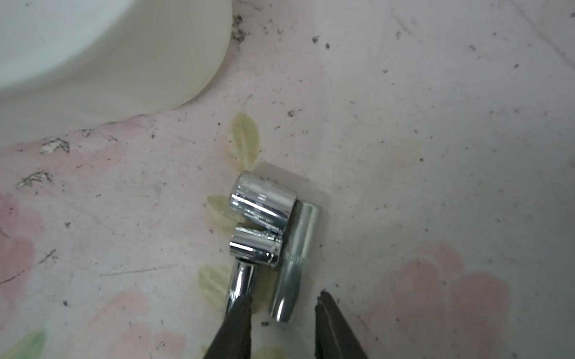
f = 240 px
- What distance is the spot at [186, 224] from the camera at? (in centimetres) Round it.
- 12 cm
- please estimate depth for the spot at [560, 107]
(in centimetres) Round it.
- 10 cm
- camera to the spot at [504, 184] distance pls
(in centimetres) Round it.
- 10 cm
